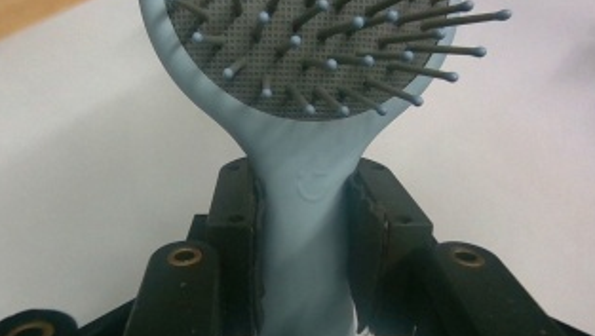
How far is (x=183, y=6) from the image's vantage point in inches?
2.98

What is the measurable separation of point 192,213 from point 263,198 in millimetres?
156

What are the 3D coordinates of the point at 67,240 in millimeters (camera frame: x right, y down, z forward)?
(-124, 39, 211)

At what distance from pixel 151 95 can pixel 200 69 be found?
0.216m

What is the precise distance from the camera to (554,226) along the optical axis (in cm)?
26.3

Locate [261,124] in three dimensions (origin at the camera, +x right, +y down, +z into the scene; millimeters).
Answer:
(-7, -9, 82)

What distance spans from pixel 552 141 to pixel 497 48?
9.9cm

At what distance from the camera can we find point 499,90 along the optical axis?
1.078 feet

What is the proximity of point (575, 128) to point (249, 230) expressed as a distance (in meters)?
0.324

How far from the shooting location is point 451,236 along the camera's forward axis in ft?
0.815

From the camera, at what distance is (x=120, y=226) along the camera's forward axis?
0.720 ft

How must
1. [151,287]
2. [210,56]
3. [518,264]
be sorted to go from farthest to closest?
[518,264], [210,56], [151,287]

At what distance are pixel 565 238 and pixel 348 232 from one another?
22.7 cm

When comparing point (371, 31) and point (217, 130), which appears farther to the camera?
point (217, 130)

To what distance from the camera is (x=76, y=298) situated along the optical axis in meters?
0.194

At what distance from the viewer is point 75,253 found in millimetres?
207

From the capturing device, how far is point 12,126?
0.246 m

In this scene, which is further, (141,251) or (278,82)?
(141,251)

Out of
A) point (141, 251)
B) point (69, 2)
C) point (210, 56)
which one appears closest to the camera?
point (210, 56)

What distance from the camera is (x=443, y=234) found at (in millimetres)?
248

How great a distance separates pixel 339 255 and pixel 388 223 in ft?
0.071

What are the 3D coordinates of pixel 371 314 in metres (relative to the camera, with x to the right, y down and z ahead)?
(0.013, 0.027, 0.076)

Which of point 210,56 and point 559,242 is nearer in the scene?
point 210,56
